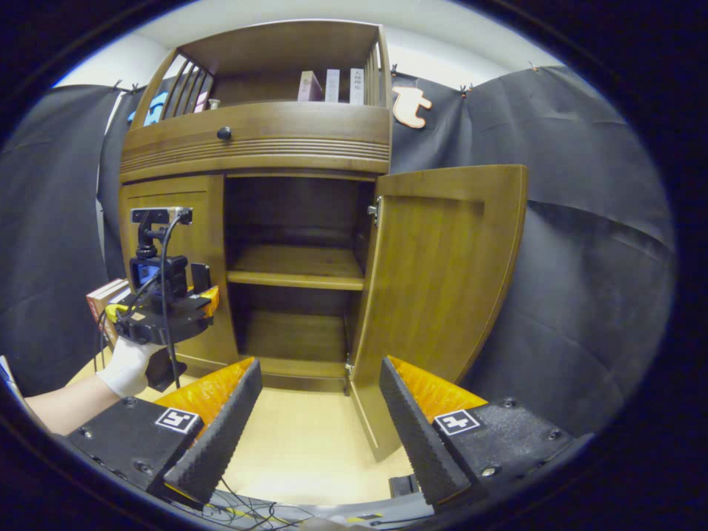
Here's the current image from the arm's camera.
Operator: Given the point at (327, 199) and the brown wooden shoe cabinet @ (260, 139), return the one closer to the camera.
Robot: The brown wooden shoe cabinet @ (260, 139) is the nearer one.
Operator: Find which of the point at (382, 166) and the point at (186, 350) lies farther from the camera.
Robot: I think the point at (186, 350).
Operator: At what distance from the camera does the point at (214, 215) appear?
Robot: Approximately 14.1 inches.
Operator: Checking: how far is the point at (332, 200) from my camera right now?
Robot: The point at (332, 200) sits about 26.9 inches away.
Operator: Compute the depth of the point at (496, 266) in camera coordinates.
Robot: It's about 6.0 inches away.
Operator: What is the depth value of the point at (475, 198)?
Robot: About 6.7 inches.
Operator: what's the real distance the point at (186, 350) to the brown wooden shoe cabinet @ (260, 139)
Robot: That's roughly 22.6 inches.
